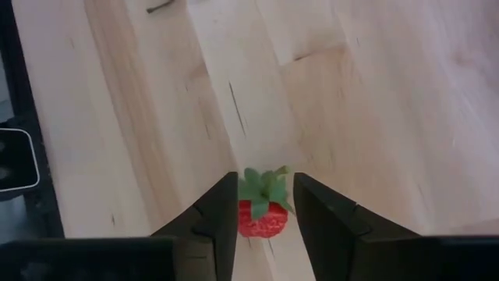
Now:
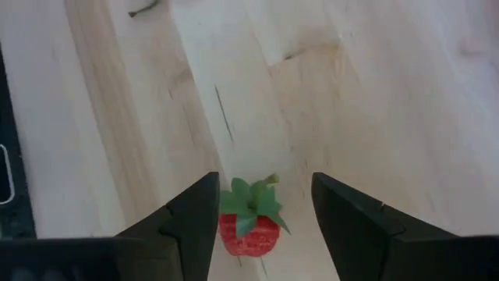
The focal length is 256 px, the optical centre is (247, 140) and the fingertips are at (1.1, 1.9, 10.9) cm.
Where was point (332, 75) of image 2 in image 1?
[338, 76]
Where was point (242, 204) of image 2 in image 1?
[255, 191]
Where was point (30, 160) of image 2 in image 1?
[53, 149]
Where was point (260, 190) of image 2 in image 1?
[272, 180]
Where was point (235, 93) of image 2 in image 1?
[248, 89]
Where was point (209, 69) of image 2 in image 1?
[223, 65]
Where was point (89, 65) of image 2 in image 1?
[107, 58]
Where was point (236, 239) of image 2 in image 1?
[251, 222]
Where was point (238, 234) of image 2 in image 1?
[252, 218]
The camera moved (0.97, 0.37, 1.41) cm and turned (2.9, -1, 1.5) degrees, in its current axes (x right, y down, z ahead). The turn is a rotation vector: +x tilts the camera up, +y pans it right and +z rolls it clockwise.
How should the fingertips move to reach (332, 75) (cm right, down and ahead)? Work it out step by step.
Same point in image 1: (338, 76)
Lens distortion: small
With the camera's turn undone = (338, 76) rotated by (-2.9, 1, -1.5) degrees = (340, 87)
Parallax in y = 87 − 75 = 12 px
Pixels from centre = 87 − 140 = -53 px
Depth = (focal length × move down − pixels from centre × move ahead) ÷ parallax = (256 × 0.37 − (-53) × 1.41) ÷ 12 = (94.72 − (-74.73)) ÷ 12 = 169.45 ÷ 12 = 14.1 cm
Right of the camera = (x − centre x) × depth ÷ focal length = (332 − 247) × 14.1 ÷ 256 = 4.7 cm
Down from the camera = (y − centre y) × depth ÷ focal length = (75 − 140) × 14.1 ÷ 256 = -3.6 cm
From the fingertips = (right, down, depth) − fingertips = (4.7, -3.6, 14.1) − (1.1, 1.9, 10.9) = (3.6, -5.5, 3.2) cm
Between the fingers? no
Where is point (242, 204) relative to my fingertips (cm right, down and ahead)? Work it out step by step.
Same point in image 1: (255, 191)
Lens distortion: small
With the camera's turn undone = (255, 191) rotated by (-2.9, 1, -1.5) degrees = (261, 204)
Parallax in x = 261 − 242 = 19 px
Pixels from centre = 261 − 247 = 14 px
Depth = (focal length × move right − pixels from centre × move ahead) ÷ parallax = (256 × 0.97 − 14 × 1.41) ÷ 19 = (248.32 − 19.74) ÷ 19 = 228.58 ÷ 19 = 12.0 cm
Right of the camera = (x − centre x) × depth ÷ focal length = (242 − 247) × 12.0 ÷ 256 = -0.2 cm
Down from the camera = (y − centre y) × depth ÷ focal length = (204 − 140) × 12.0 ÷ 256 = 3.0 cm
From the fingertips = (right, down, depth) − fingertips = (-0.2, 3.0, 12.0) − (1.1, 1.9, 10.9) = (-1.3, 1.1, 1.1) cm
Between the fingers? maybe
